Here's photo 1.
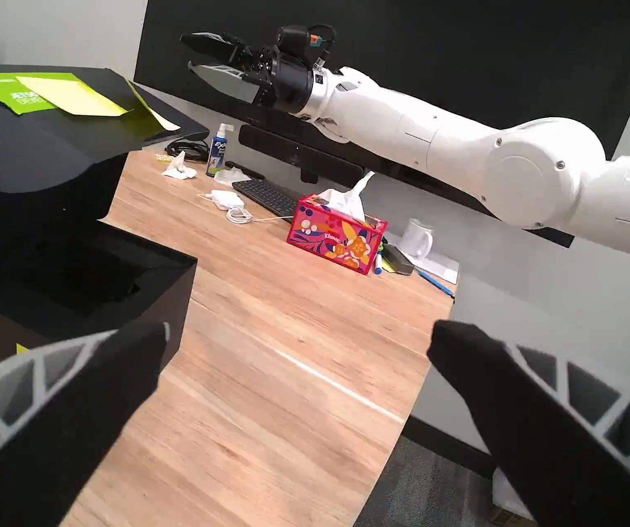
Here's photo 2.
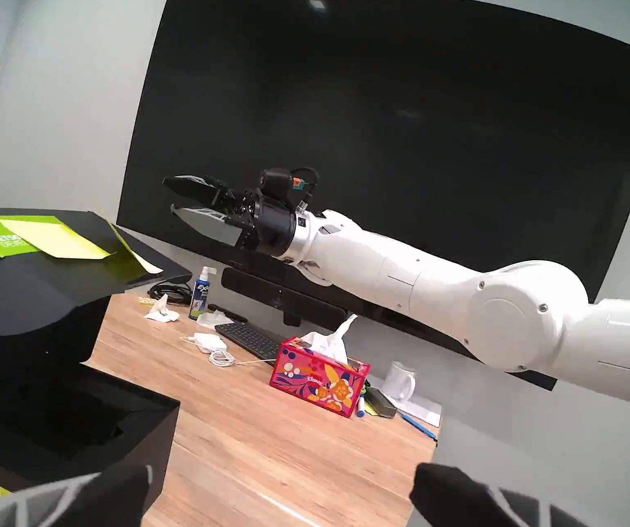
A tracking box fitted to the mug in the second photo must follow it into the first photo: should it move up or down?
up
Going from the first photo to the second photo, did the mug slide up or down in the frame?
down
